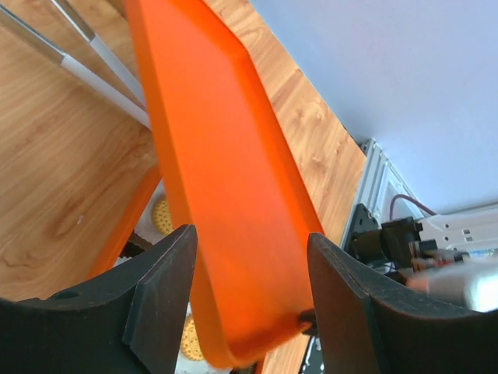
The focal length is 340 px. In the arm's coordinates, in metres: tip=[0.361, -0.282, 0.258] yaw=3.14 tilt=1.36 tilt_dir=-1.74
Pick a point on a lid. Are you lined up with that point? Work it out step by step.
Lid: pixel (227, 156)
Going straight down, the gripper lands at: (94, 288)
Offset right in the picture ~ 0.045 m
Offset up in the picture ~ 0.096 m
Picture right, in the arm's axes = (cos(yaw), sin(yaw)) = (cos(3.14), sin(3.14)) = (-1.000, 0.002)
Picture up, in the arm's axes = (-sin(yaw), cos(yaw)) = (-0.002, -1.000)
Move = offset right * picture right + offset up * picture up = 0.045 * (-1.000, 0.002) + 0.096 * (-0.002, -1.000) = (-0.045, -0.096) m
Target = tip + move = (0.361, -0.282) + (-0.045, -0.096) = (0.316, -0.378) m
Length of the move = sqrt((-0.045)**2 + (-0.096)**2) = 0.106 m
Lined up (within 0.02 m)? 0.106 >= 0.02, so no
